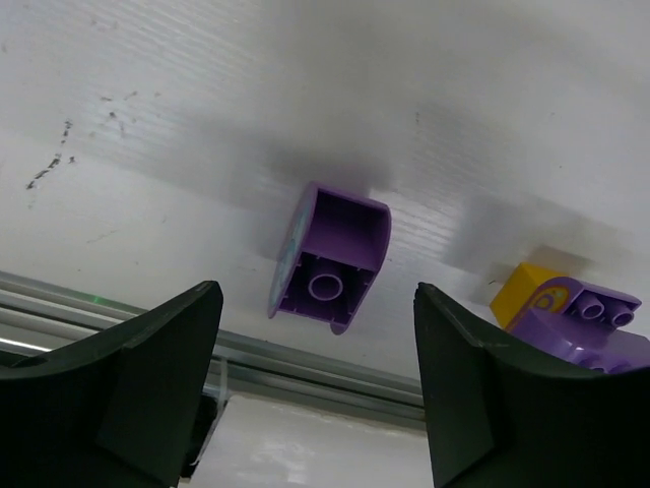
Query: How far do I need to slide sideways to line up with the small purple plastic brick at (330, 259)? Give it in millimetres.
Result: The lateral offset of the small purple plastic brick at (330, 259) from the gripper fingertips is 8 mm right.
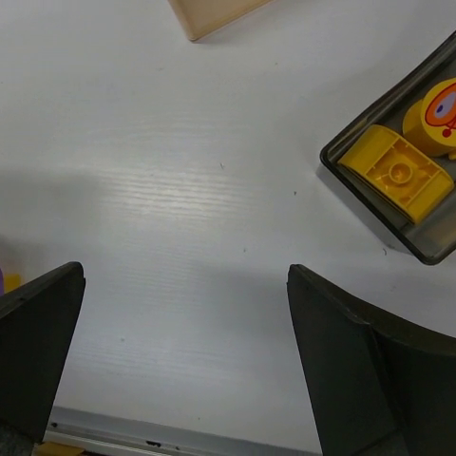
Query: How far do I need to slide sideways to line up with the tan box at (214, 14)? Give it in millimetres.
Result: The lateral offset of the tan box at (214, 14) from the gripper fingertips is 16 mm right.
